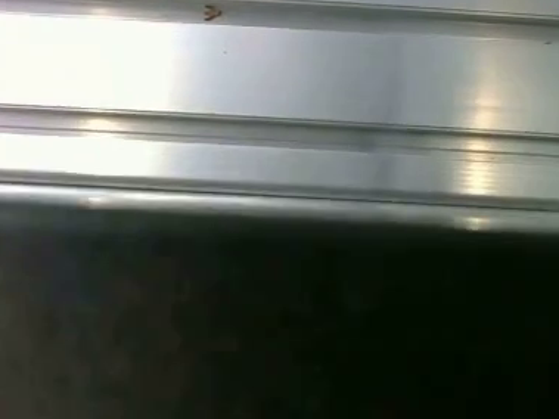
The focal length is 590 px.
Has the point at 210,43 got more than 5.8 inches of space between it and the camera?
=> Yes.
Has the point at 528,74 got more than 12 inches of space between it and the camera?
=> No.
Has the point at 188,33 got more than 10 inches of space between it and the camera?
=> No.
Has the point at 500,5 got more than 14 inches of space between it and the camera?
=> No.
